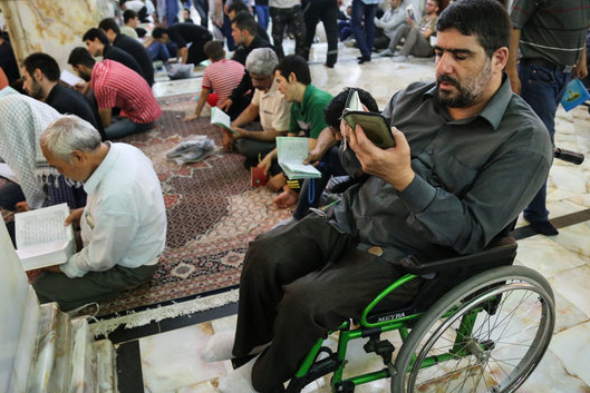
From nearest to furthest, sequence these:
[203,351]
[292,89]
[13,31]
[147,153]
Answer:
1. [203,351]
2. [292,89]
3. [147,153]
4. [13,31]

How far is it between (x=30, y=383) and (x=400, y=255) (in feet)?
4.02

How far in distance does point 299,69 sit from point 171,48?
596 centimetres

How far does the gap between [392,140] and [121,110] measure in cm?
427

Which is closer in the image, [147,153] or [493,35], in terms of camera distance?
[493,35]

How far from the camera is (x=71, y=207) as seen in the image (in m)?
2.90

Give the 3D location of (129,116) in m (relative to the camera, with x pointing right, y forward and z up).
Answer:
(-1.70, 4.74, 0.83)

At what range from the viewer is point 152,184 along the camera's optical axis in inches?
88.2

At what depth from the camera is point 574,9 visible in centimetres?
251

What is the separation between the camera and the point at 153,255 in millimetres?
2392

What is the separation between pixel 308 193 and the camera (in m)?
2.83

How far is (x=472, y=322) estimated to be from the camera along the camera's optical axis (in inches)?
65.0

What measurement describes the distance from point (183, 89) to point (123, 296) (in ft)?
14.6

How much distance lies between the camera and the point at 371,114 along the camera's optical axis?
4.02ft

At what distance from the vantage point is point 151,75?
18.9ft

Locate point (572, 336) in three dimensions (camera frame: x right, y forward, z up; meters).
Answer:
(1.27, 2.09, -0.64)

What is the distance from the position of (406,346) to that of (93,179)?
60.1 inches

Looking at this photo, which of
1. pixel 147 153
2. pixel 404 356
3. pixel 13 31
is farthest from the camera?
pixel 13 31

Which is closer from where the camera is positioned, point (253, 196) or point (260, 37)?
point (253, 196)

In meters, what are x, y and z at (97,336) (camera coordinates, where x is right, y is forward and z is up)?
(-0.94, 2.16, -0.67)

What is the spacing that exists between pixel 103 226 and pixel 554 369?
2066 millimetres

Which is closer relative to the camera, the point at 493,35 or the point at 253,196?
the point at 493,35

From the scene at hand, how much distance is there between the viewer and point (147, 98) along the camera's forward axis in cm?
470
